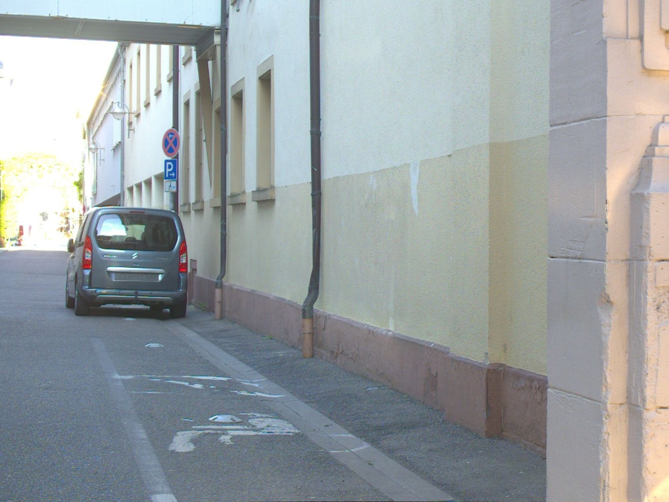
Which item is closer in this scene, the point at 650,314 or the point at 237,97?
the point at 650,314

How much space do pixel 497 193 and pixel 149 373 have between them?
5515 millimetres

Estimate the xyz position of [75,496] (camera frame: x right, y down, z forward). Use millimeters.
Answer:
(-1238, 1166, 6867)

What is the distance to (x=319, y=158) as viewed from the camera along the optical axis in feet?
49.6

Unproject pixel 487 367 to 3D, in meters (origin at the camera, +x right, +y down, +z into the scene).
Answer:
(0.93, 0.71, 8.69)

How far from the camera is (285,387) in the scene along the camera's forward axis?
12313mm

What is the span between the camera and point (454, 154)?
982 cm

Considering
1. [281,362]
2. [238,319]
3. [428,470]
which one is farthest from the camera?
[238,319]

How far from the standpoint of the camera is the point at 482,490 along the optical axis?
7.07 meters

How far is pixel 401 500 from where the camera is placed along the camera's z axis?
697 centimetres

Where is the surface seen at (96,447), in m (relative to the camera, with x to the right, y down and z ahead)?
(-1.38, 1.14, 8.37)

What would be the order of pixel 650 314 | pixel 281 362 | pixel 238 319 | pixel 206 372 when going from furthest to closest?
1. pixel 238 319
2. pixel 281 362
3. pixel 206 372
4. pixel 650 314

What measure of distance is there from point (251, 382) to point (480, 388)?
14.5ft

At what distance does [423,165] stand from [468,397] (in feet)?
7.48

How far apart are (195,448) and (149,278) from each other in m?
14.6

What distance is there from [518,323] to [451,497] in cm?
169

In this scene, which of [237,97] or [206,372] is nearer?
[206,372]

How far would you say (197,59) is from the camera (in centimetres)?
2897

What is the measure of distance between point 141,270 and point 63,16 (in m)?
4.13

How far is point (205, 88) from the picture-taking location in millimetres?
27437

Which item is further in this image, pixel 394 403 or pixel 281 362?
pixel 281 362

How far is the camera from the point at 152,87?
42.3 m

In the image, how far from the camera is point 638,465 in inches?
134
